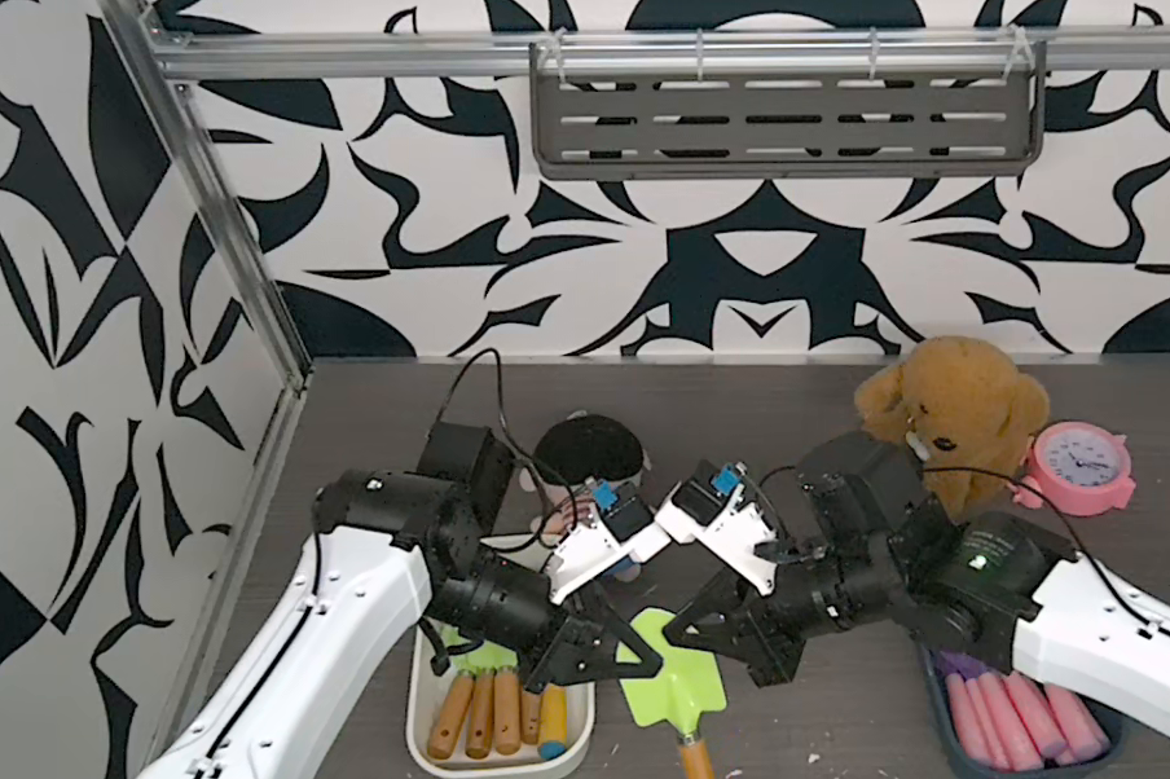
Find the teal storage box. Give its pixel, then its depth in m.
(1058, 774), 0.873 m
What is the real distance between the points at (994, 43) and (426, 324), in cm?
72.9
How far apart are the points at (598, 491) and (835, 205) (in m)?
0.58
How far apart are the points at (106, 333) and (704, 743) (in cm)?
65.8
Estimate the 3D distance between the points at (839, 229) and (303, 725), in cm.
85.9
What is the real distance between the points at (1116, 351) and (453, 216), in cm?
83.7
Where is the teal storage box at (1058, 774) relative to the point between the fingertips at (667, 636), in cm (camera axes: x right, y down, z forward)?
33.9, 15.1, 15.5
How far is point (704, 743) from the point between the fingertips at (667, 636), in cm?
9.6
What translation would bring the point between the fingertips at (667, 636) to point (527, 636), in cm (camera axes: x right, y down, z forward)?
-9.2, -0.9, -5.3
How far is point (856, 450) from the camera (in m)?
0.59
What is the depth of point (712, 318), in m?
1.23
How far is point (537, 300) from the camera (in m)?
1.20
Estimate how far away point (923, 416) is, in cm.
97.4
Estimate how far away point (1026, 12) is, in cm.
93.3
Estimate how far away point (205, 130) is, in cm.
101.8
